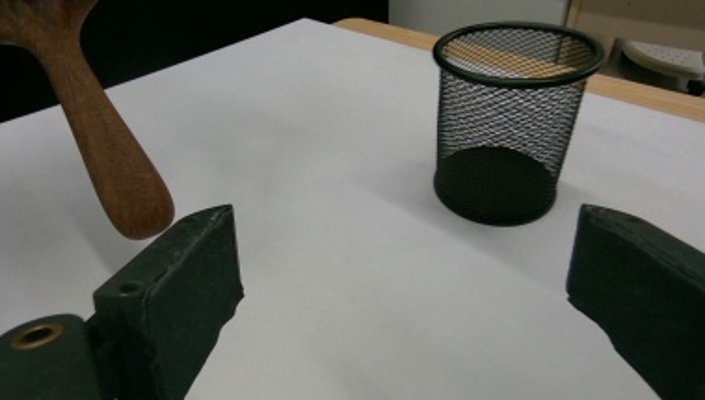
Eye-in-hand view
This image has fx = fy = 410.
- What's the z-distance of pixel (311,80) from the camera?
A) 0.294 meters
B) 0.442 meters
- B
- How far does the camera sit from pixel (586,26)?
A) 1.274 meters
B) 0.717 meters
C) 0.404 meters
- A
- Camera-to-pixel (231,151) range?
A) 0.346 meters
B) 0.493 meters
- A
